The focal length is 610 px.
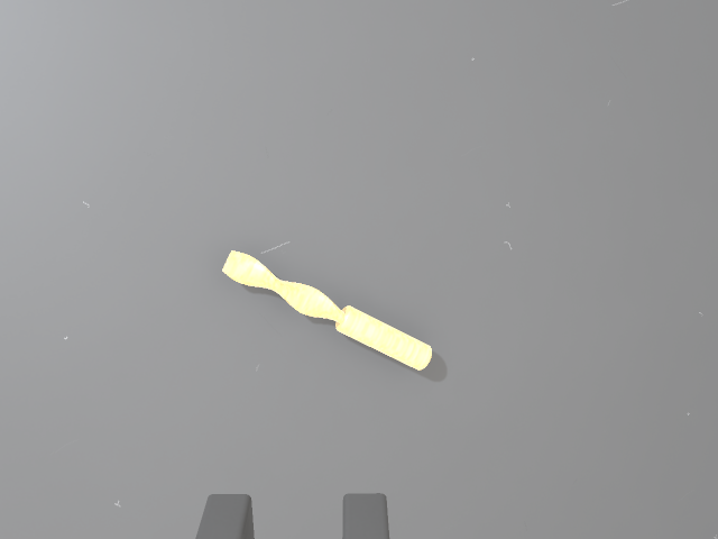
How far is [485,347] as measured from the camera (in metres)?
0.226

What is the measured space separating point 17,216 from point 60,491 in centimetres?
8.5

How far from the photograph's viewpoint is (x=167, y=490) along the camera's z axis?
197 mm

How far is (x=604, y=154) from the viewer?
239 millimetres

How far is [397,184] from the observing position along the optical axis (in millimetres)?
216

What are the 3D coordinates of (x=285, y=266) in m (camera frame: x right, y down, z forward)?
(-0.025, -0.001, 0.206)

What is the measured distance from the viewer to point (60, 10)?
18.7cm

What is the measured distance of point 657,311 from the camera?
246 millimetres

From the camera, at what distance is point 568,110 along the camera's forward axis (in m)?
0.234

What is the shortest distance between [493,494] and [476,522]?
12mm

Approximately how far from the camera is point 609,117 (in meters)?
0.239

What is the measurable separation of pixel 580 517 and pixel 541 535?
0.059 feet

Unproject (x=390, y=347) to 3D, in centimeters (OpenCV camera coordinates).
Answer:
(1.1, 2.6, 20.7)

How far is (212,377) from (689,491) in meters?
0.200

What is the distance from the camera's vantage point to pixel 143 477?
0.640 ft

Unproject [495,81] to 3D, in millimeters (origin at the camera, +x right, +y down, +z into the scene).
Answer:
(51, -70, 226)
